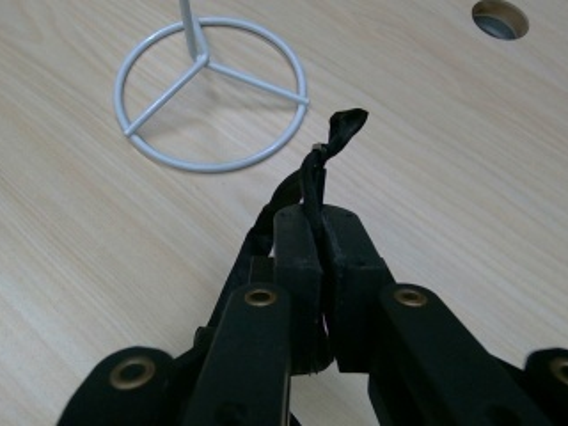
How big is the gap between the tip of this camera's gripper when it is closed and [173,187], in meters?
0.156

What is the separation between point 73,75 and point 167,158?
0.105 metres

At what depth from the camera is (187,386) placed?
0.063 meters

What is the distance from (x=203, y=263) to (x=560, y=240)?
229 mm

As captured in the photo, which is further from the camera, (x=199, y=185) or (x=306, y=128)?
(x=306, y=128)

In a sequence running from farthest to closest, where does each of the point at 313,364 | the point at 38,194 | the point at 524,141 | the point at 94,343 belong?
the point at 524,141
the point at 38,194
the point at 94,343
the point at 313,364

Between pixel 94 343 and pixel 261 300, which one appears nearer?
pixel 261 300

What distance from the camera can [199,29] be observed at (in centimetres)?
28.3

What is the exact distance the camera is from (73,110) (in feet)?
0.864

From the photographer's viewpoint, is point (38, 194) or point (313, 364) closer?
point (313, 364)

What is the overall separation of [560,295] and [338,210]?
0.670 feet

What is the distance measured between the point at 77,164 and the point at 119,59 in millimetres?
91

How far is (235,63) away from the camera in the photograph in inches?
11.42

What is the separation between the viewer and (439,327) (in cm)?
6.4

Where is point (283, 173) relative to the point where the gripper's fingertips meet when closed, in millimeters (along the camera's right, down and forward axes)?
(-8, -33, 143)

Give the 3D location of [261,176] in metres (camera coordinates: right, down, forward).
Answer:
(-0.015, -0.024, 0.253)

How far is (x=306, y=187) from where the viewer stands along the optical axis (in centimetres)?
11.4

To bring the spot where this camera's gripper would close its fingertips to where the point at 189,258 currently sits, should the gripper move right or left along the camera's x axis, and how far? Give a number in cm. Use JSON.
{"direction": "left", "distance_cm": 6.4}

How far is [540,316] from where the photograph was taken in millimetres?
230

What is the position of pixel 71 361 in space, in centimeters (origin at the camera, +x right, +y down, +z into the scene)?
(-11.2, 7.8, 20.2)

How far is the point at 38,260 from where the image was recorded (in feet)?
0.726

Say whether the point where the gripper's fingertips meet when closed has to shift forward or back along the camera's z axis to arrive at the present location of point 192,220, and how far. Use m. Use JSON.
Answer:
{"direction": "forward", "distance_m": 0.125}

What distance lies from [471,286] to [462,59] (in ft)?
0.610

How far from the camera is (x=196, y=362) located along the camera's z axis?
0.066m

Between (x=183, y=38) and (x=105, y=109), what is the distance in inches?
3.31

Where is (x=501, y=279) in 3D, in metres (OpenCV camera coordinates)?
(0.134, 0.041, 0.238)

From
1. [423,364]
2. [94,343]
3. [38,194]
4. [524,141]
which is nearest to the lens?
[423,364]
